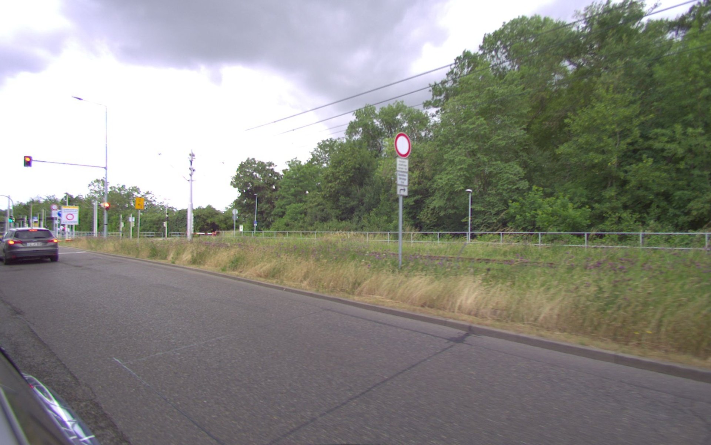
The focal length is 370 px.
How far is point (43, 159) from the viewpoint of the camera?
25.1m

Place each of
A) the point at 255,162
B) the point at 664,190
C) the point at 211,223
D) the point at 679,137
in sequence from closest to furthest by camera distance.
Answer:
the point at 664,190
the point at 679,137
the point at 255,162
the point at 211,223

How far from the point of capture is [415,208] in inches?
1267

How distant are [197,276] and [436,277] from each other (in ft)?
22.6

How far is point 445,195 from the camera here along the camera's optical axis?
27.9m

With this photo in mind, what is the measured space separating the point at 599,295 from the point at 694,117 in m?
20.4

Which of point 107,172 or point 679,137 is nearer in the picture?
point 679,137

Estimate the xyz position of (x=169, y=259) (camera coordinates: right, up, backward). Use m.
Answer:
(-7.48, -1.53, -15.34)

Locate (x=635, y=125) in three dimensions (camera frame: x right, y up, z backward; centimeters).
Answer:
(1784, 582, -2309)

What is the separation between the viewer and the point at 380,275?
749 centimetres

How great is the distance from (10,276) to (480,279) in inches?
551

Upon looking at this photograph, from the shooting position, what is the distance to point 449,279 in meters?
6.78

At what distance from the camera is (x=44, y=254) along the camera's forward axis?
15.2 meters

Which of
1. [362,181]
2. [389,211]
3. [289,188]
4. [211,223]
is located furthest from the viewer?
[211,223]

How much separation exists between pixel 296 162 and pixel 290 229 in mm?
12517

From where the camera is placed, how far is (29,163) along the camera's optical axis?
24.3 m

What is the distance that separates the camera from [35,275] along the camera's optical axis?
11.7 meters

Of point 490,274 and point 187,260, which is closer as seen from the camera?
point 490,274

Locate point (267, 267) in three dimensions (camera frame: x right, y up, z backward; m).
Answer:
(-2.33, -1.26, -10.38)

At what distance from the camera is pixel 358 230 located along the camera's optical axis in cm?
3517

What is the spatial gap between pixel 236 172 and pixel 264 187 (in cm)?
485

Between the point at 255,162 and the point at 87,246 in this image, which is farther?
the point at 255,162

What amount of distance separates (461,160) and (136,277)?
20.3 meters
